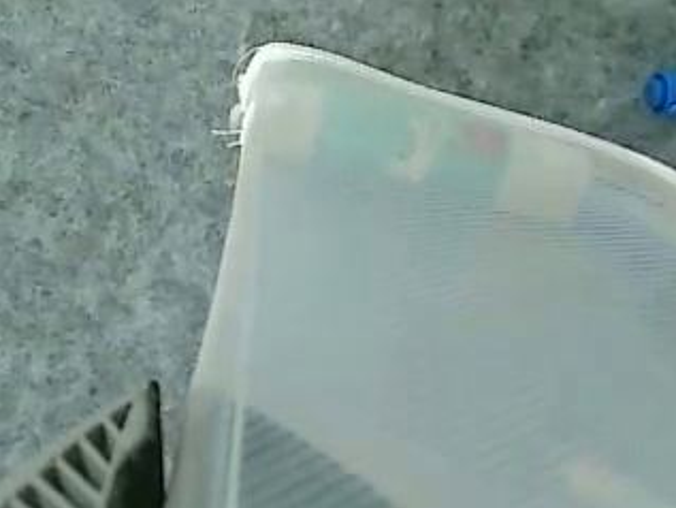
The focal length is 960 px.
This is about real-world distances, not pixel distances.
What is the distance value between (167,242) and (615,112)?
0.388 ft

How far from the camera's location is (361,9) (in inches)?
9.79

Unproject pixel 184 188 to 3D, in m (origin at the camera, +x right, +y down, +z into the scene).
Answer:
(-0.039, -0.016, 0.243)

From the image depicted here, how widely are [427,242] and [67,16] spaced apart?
10.7cm

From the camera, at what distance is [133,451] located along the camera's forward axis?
0.380ft

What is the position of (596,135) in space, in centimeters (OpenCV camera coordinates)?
(6.5, -3.0, 25.2)

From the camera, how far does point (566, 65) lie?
0.252 metres

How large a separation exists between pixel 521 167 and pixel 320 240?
0.056 metres

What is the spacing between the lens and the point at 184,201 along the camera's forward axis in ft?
0.795

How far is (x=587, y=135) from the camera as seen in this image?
0.826 ft

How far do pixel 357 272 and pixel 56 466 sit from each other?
0.117 metres

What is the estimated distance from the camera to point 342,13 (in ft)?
0.814

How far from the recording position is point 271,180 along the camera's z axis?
0.238m

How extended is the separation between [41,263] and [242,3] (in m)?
0.083

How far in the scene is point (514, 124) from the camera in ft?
0.816

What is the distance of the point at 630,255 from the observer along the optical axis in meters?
0.243

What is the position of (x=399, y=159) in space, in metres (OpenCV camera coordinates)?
(0.015, -0.024, 0.243)

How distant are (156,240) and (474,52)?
3.68 inches
